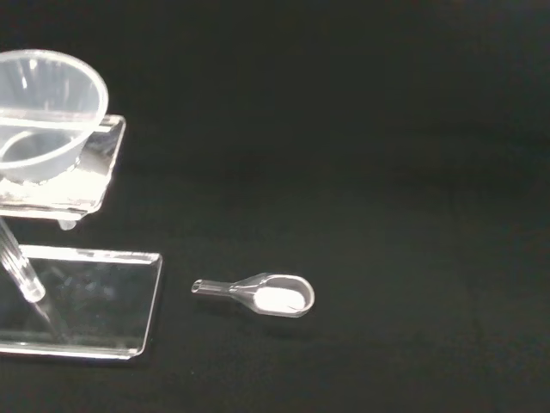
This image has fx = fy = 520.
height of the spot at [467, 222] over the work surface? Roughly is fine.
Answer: 0 cm.
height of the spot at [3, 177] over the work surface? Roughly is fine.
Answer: 19 cm.
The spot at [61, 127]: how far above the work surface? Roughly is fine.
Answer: 19 cm.
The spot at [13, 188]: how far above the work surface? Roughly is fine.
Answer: 18 cm.
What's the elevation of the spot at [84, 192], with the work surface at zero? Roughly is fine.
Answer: 18 cm.
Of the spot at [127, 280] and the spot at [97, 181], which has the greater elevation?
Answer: The spot at [97, 181].
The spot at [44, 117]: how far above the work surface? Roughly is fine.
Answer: 19 cm.
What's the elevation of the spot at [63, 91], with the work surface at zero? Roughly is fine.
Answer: 20 cm.
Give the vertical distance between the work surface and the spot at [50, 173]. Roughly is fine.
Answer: 19 cm.
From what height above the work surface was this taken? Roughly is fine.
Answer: 42 cm.
